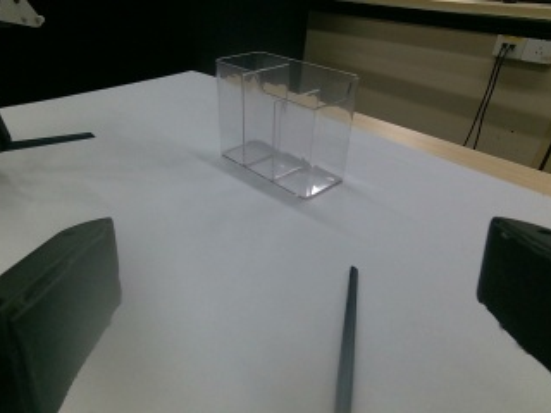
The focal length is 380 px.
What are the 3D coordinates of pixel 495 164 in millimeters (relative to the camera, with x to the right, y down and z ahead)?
(258, -50, 447)

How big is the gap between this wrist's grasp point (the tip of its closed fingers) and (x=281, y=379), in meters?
0.114

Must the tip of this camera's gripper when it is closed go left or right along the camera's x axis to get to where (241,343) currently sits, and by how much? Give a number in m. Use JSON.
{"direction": "left", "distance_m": 0.024}

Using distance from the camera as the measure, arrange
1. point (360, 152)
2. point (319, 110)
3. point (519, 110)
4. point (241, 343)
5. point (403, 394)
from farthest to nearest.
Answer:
1. point (519, 110)
2. point (360, 152)
3. point (319, 110)
4. point (241, 343)
5. point (403, 394)

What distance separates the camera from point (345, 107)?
1.025ft

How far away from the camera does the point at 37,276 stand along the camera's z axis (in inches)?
2.41

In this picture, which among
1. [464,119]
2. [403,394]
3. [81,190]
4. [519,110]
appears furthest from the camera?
[464,119]

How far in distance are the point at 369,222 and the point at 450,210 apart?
77mm

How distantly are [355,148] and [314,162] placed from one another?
129 millimetres

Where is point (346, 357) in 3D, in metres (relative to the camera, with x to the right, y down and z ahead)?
(0.038, 0.080, 0.201)

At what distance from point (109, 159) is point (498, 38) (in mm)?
1290

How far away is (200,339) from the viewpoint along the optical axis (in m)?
0.210

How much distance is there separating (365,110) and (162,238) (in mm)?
1506

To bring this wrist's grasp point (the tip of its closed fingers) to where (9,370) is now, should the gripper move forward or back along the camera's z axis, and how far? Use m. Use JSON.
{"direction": "back", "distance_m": 0.058}

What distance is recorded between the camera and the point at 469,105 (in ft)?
4.432

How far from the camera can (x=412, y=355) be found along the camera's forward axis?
0.676ft

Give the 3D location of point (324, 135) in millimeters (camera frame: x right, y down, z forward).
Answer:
(40, -59, 310)

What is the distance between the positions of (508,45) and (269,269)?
1304 millimetres

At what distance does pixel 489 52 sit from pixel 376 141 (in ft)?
3.527

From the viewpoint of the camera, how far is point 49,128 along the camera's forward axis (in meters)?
0.457

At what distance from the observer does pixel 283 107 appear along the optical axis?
30.9cm

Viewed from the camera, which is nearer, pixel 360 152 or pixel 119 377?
pixel 119 377

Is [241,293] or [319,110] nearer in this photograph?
[241,293]

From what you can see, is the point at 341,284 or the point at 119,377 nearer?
the point at 119,377

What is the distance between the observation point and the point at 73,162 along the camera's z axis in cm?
38.2

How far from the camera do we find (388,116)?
1.579 metres

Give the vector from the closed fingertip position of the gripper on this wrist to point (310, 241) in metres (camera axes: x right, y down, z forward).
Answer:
(0.022, 0.021, 0.175)
